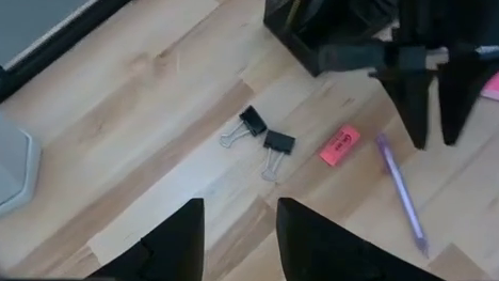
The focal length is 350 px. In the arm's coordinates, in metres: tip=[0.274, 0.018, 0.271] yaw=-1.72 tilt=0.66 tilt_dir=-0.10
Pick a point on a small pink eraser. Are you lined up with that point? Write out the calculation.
Small pink eraser: at (337, 144)
Where the gripper would land, going straight down: (232, 250)
Error right in the picture ≈ 0.124 m
Error up in the picture ≈ 0.118 m
Picture right, in the arm's axes = (cos(yaw), sin(yaw)) = (cos(-1.72), sin(-1.72)) = (-0.149, -0.989)
Picture up, in the arm's axes = (-sin(yaw), cos(yaw)) = (0.989, -0.149)
Move = error right × picture right + error up × picture up = 0.124 × (-0.149, -0.989) + 0.118 × (0.989, -0.149) = (0.098, -0.140) m
Target = tip + move = (0.274, 0.018) + (0.098, -0.140) = (0.372, -0.122) m
Length of the move = √(0.098² + (-0.140)²) = 0.171 m
Lined up (within 0.02 m)? 0.171 ≥ 0.02, so no
